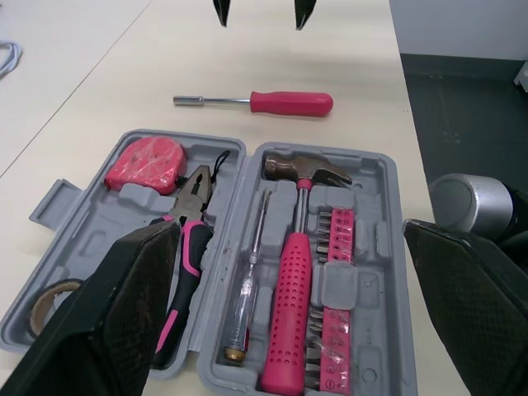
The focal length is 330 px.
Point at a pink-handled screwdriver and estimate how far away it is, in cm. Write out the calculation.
Position in the image: (286, 103)
Opposite edges: (173, 99), (332, 105)
Size in pixels = sqrt((332 - 173)^2 + (105 - 99)^2) = 159 px
Real size: about 17.0 cm
Depth = focal length * real size / size in pixels = 330 * 17.0 / 159 = 35.3 cm
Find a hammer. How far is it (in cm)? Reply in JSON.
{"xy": [283, 375], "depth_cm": 17.7}
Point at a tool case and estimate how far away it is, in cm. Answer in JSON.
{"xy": [88, 219], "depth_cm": 25.2}
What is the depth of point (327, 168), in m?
0.268
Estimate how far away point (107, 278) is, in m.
0.063
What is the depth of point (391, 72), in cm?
38.7
